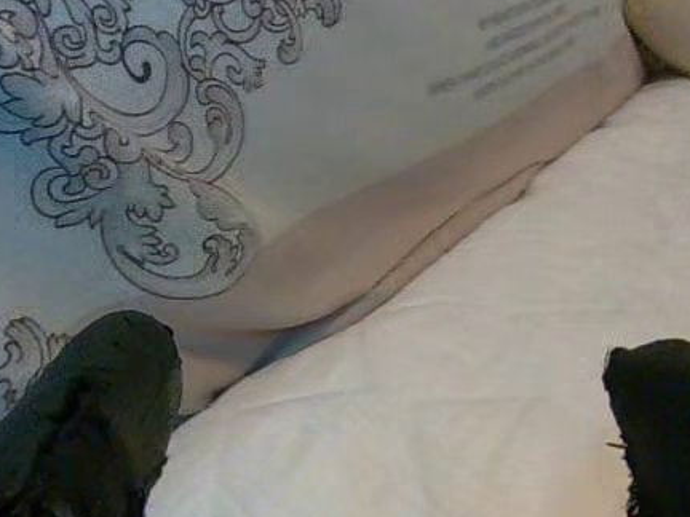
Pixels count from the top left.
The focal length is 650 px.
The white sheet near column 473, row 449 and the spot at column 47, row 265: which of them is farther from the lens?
white sheet near column 473, row 449
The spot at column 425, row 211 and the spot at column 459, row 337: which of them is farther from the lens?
spot at column 425, row 211
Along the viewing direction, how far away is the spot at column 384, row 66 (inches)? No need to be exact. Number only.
20
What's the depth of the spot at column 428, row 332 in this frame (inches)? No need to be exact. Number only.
19
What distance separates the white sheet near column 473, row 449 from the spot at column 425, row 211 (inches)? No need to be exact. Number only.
10
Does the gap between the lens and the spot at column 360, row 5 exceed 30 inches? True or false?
false
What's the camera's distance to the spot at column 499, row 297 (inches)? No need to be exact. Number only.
20
